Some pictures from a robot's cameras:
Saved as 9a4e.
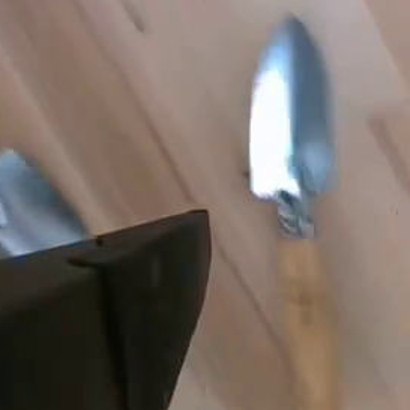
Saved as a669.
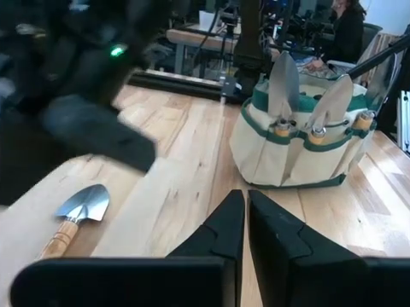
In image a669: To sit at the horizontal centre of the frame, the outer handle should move right.
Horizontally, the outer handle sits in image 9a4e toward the right.
